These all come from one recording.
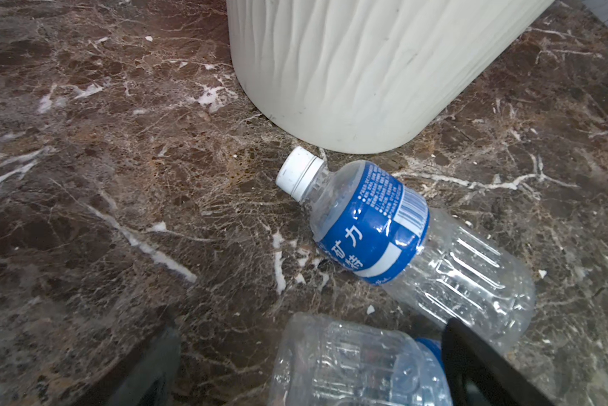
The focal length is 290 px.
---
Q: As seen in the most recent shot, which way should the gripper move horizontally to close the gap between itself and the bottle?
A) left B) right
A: B
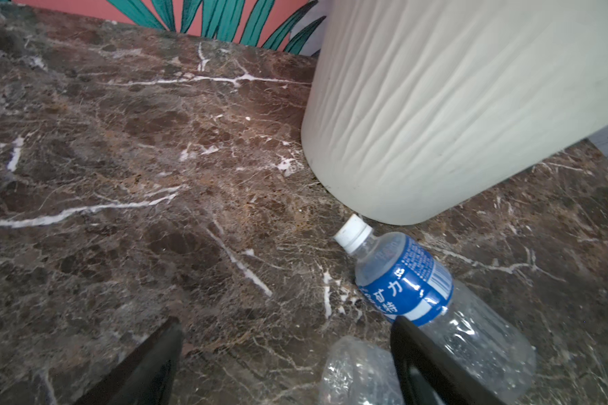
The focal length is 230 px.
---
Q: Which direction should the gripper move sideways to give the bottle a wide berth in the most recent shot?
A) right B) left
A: B
